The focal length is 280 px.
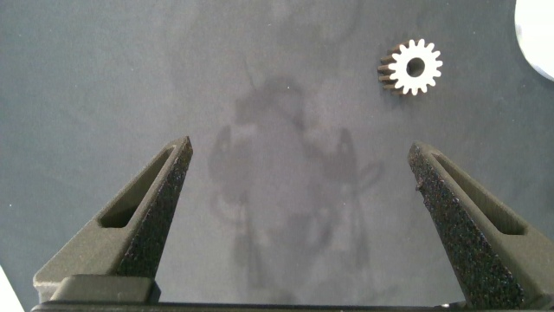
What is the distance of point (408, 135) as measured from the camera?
0.845ft

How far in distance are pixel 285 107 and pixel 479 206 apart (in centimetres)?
18.0

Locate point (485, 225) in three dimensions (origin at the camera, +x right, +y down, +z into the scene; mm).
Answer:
(59, 20, 78)

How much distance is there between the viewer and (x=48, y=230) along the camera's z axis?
0.903ft

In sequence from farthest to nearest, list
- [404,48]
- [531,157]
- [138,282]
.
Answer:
[531,157], [404,48], [138,282]

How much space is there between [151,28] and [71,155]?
0.457 ft

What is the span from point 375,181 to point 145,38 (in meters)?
0.241

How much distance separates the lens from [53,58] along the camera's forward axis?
238 mm

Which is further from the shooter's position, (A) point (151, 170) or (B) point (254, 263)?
(B) point (254, 263)

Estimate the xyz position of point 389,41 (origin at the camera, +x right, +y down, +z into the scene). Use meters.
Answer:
(0.096, -0.097, 0.237)

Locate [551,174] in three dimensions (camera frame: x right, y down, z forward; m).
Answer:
(0.265, 0.018, 0.269)

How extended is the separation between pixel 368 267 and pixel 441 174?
0.224 metres

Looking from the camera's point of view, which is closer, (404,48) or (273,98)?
(404,48)

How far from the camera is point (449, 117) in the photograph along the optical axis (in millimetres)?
254

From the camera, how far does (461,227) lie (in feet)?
0.282

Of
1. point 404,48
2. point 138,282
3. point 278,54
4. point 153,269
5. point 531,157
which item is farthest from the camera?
point 531,157

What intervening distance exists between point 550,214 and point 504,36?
0.183 m

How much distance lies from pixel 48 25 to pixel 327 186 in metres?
0.279

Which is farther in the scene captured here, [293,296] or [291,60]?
[293,296]

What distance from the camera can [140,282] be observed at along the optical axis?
0.061 m

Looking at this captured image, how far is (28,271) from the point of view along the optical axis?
0.285 meters

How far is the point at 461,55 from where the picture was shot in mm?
240

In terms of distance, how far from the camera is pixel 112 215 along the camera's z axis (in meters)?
0.081
